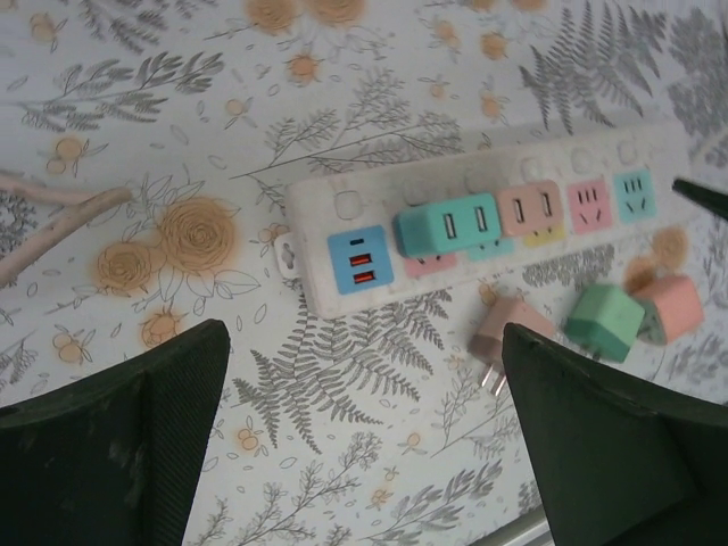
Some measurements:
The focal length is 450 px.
Q: Suppose wrapping paper unrolled sideways across the frame reached the socket at (x=341, y=245) first and the pink plug at (x=529, y=208) second. Which edge, left or right, did it start at?
A: left
Q: When packing items in order from the camera's right side to its left side, would the gripper be packed before the teal plug at (x=449, y=225)?
A: no
